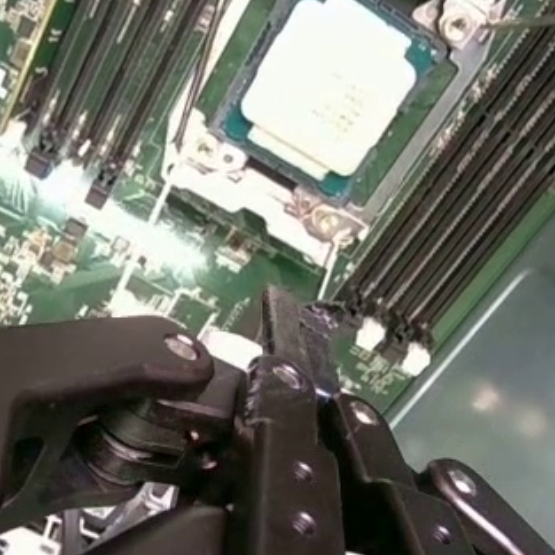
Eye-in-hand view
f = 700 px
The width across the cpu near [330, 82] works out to 4.3 cm.
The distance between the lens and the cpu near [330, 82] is 21.2 cm.
